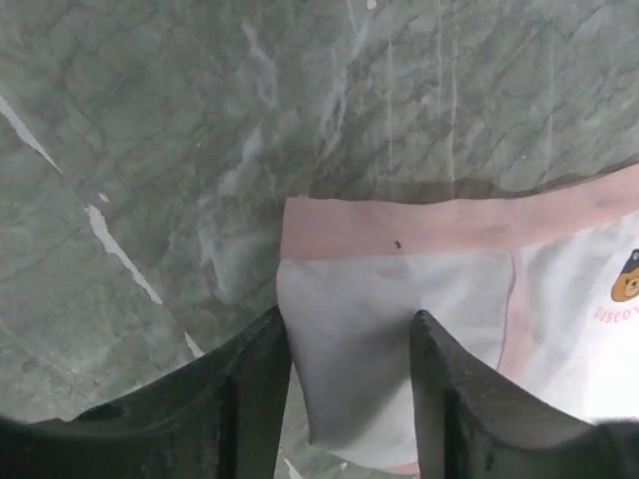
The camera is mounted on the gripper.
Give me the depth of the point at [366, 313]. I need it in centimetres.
That's 14.2 centimetres.
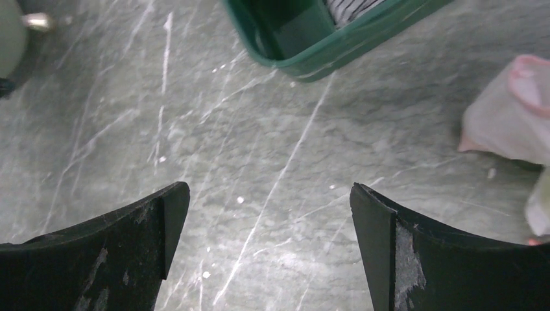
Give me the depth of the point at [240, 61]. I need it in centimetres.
That's 30.2 centimetres.
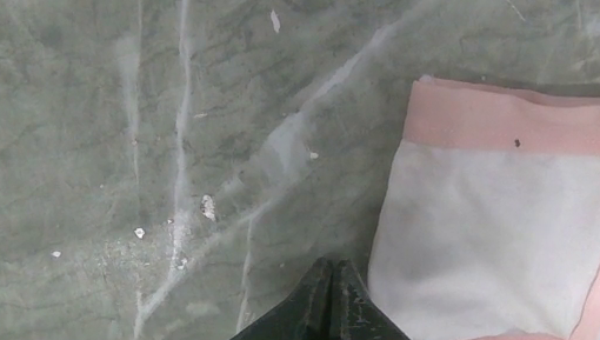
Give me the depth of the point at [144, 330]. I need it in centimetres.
That's 15.4 centimetres.
